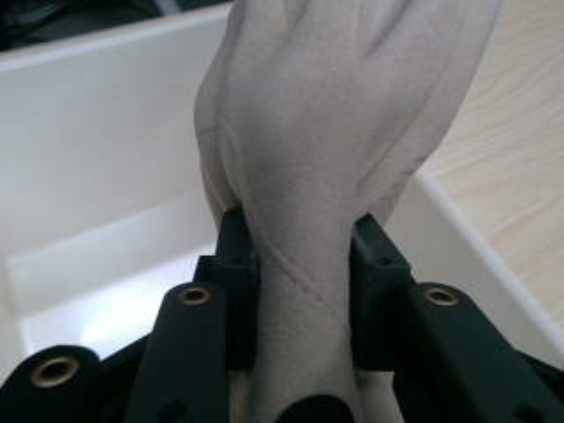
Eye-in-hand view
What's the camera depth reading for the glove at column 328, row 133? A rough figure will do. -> approximately 88 millimetres
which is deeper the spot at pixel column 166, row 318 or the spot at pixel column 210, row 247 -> the spot at pixel column 210, row 247
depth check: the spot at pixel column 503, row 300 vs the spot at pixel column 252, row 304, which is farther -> the spot at pixel column 503, row 300
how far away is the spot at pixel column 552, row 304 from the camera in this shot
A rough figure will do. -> approximately 304 millimetres
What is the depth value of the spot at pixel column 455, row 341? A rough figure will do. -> approximately 62 millimetres
